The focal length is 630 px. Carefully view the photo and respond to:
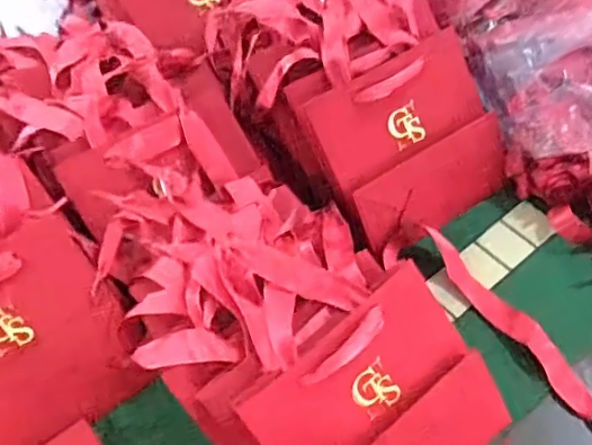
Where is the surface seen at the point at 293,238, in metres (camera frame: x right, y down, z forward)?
(-0.001, 0.011, 0.416)

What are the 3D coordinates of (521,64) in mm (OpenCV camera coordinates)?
(181, -126, 500)

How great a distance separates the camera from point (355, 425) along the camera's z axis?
37.1 centimetres

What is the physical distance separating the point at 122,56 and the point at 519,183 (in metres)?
0.339

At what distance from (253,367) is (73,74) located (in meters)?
0.300

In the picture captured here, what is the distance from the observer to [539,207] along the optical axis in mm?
508

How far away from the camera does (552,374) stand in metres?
0.425

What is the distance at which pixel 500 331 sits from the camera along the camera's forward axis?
44.8 cm

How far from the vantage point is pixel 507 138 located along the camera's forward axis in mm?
513

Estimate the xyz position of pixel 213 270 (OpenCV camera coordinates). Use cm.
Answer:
(-5.1, 3.1, 39.9)

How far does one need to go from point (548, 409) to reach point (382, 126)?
0.800 feet

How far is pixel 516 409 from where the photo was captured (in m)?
0.430

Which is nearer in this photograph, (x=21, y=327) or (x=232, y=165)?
(x=21, y=327)

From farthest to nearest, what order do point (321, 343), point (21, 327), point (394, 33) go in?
point (394, 33) > point (21, 327) > point (321, 343)

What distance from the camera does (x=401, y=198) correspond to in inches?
19.68

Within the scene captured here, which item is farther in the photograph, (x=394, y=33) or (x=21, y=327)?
(x=394, y=33)

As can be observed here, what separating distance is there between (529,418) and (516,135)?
0.224 meters

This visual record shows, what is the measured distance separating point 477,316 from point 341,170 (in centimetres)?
15.2

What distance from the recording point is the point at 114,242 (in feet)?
1.517

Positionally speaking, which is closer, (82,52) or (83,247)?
(83,247)

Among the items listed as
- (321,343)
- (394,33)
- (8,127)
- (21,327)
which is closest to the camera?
(321,343)

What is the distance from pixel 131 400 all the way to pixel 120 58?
27.0 cm

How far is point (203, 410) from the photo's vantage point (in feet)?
1.223
